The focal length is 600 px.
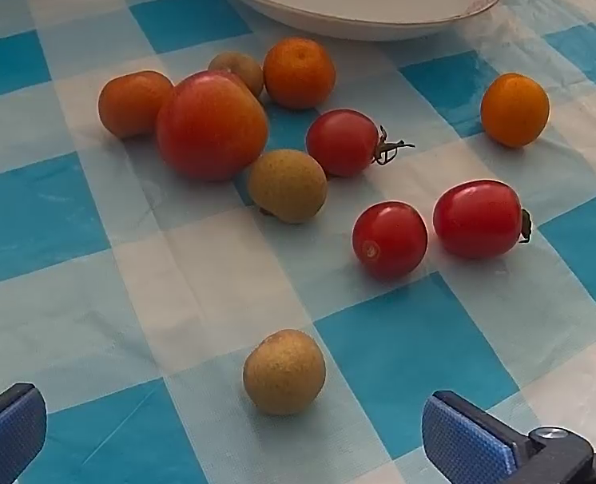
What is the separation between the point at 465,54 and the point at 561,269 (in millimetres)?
144

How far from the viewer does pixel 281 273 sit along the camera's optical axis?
220 mm

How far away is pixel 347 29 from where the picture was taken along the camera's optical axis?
0.276 meters

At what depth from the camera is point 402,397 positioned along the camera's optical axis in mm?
195

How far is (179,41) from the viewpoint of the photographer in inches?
11.92

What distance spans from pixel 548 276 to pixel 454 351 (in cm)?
5.8

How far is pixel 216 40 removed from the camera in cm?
30.5

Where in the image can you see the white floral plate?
[400,19]

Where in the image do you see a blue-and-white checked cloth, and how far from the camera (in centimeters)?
(49, 215), 22.3 centimeters

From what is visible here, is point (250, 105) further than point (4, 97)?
No

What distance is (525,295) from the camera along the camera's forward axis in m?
0.225

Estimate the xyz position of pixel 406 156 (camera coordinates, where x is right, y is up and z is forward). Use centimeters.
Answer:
(4.9, 3.8, 26.4)

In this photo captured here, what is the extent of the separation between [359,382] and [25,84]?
21.5 centimetres

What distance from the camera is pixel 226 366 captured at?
195mm

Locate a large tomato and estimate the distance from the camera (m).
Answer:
(210, 124), 0.219 m

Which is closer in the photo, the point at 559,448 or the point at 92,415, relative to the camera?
the point at 559,448

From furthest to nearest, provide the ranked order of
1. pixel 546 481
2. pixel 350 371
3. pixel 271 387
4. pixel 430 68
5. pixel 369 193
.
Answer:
1. pixel 430 68
2. pixel 369 193
3. pixel 350 371
4. pixel 271 387
5. pixel 546 481

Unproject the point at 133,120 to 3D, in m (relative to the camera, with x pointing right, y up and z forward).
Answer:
(-0.067, 0.051, 0.237)

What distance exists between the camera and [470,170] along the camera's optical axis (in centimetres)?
26.2

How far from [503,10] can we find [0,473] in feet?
1.219
